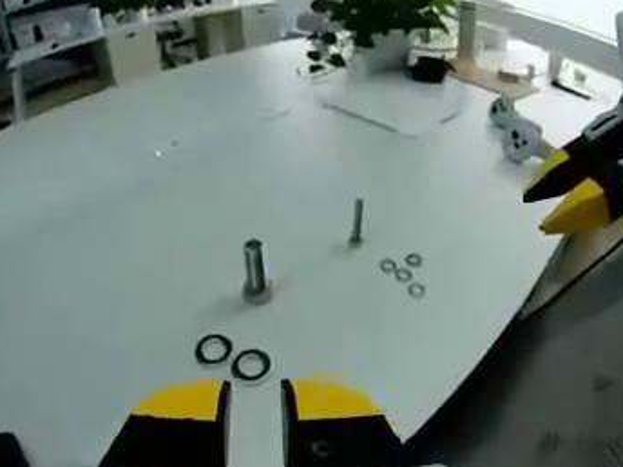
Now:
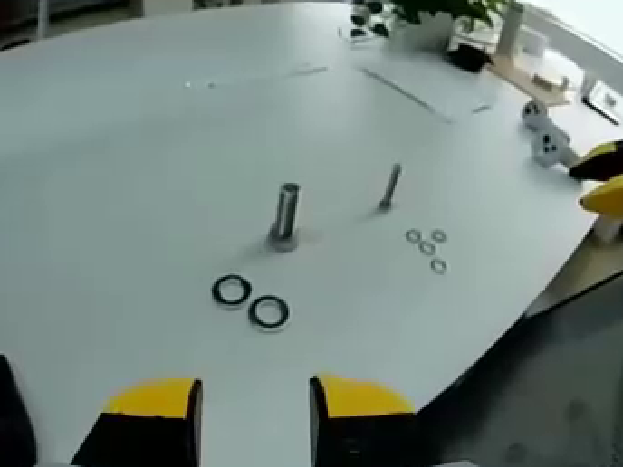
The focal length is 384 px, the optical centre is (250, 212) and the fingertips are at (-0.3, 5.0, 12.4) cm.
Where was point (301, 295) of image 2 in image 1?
[281, 344]
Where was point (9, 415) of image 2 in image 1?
out of view
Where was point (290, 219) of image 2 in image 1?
[260, 274]
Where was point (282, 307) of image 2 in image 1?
[264, 358]
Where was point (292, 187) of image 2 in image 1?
[255, 243]
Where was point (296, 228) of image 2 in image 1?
[268, 281]
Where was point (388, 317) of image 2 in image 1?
[370, 350]
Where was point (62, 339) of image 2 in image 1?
[63, 412]
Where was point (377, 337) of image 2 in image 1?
[361, 371]
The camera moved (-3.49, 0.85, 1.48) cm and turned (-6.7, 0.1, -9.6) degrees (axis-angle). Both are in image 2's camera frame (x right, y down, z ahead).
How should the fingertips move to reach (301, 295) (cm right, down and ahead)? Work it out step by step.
Same point in image 1: (281, 344)
Lens distortion: small
Without the rotation = (281, 344) rotated by (6.7, -0.1, 9.6) degrees = (261, 299)
Shift in x = 261 − 301 = -40 px
Pixels from centre = 261 − 250 = 11 px
Depth = (focal length × move right − pixels from centre × move ahead) / shift = (384 × (-3.49) − 11 × 1.48) / (-40) = (-1340.16 − 16.28) / (-40) = -1356.44 / (-40) = 33.9 cm
Right of the camera ≈ 4.6 cm
Down from the camera ≈ 7.6 cm
From the fingertips = (right, down, depth) − fingertips = (4.6, 7.6, 33.9) − (-0.3, 5.0, 12.4) = (4.9, 2.6, 21.5) cm
Between the fingers? no
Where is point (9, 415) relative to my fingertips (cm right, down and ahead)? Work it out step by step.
Same point in image 1: out of view, so can't triangulate
Depth by eye ≈ 21.8 cm
Right of the camera ≈ -18.2 cm
Down from the camera ≈ 15.4 cm
From the fingertips = (right, down, depth) − fingertips = (-18.2, 15.4, 21.8) − (-0.3, 5.0, 12.4) = (-17.9, 10.4, 9.4) cm
Between the fingers? no
